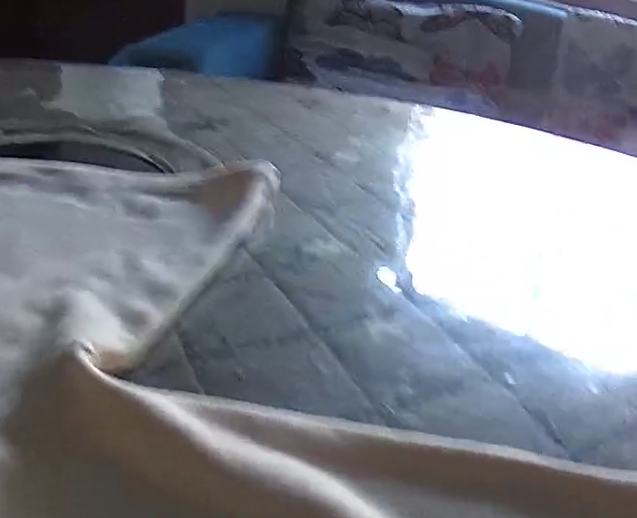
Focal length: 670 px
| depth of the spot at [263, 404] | 23.2 centimeters |
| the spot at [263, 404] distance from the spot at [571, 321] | 16.2 centimeters |
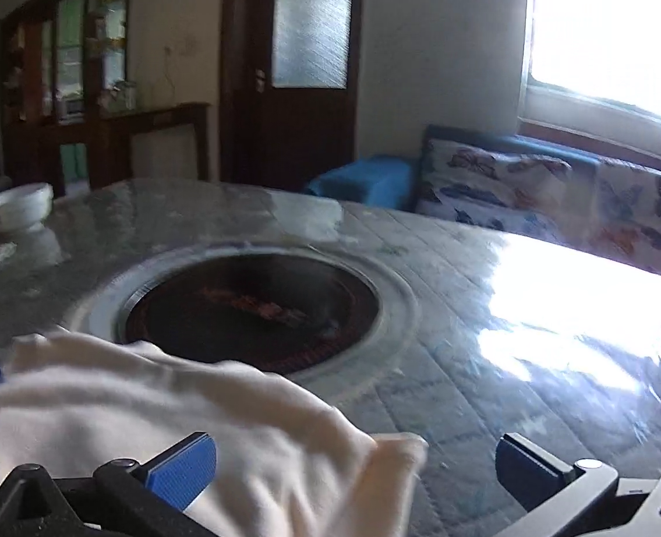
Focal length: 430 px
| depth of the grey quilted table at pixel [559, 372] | 28.3 centimeters |
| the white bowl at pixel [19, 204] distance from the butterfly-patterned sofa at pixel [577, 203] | 182.6 centimeters |
